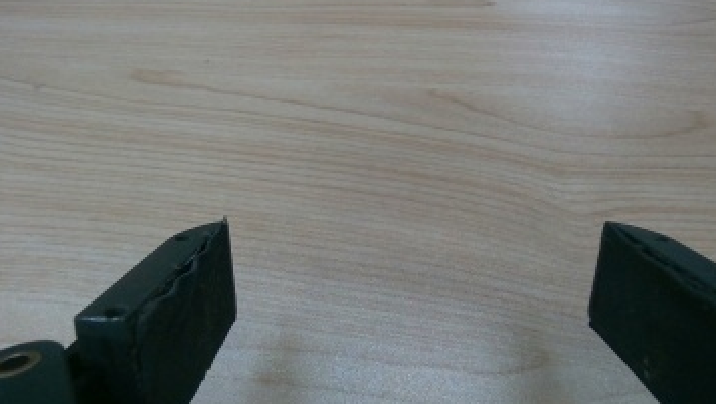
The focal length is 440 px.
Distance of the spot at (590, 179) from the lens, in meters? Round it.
About 0.14 m
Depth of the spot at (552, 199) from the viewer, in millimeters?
About 138 mm
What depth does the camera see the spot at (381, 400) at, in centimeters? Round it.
About 11 cm
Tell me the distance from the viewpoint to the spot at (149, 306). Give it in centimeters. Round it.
About 6 cm
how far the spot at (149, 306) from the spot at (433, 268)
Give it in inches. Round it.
About 3 in
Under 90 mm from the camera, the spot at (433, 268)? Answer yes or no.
No
